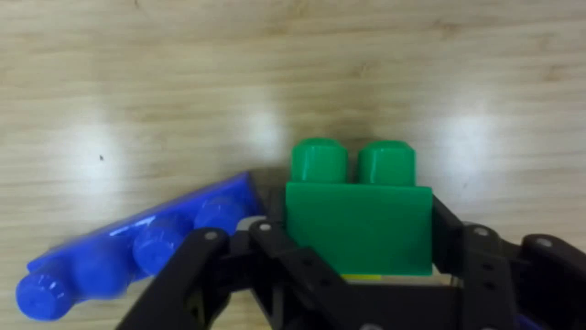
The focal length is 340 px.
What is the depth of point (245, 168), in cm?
18.5
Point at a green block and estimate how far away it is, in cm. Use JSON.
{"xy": [363, 222], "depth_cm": 14.1}
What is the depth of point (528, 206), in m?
0.19
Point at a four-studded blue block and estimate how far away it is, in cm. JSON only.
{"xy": [88, 268], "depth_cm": 15.6}
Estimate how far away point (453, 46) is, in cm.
17.0
